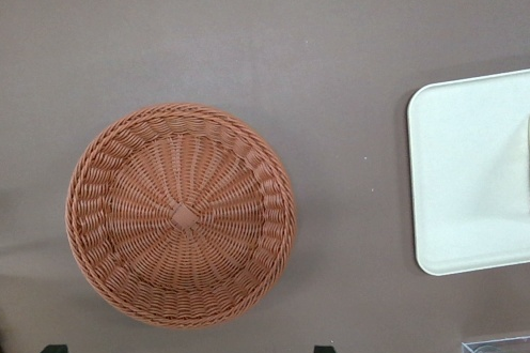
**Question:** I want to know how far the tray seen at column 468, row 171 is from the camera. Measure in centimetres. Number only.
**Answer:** 56.9

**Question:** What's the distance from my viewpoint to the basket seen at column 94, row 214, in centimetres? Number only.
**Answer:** 55.3

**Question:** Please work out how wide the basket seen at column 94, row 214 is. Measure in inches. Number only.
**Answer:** 11.5

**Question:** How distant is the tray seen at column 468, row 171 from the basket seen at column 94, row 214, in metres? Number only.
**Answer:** 0.514

